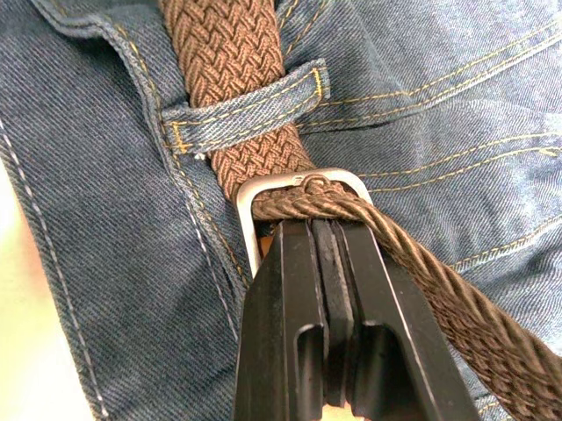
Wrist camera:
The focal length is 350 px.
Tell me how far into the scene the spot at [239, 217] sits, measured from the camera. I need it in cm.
9.6 centimeters.

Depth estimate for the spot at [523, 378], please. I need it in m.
0.070 meters.

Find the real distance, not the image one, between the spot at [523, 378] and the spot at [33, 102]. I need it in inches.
5.2 inches.

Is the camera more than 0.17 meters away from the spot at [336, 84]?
No.

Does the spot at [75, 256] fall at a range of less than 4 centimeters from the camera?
No.

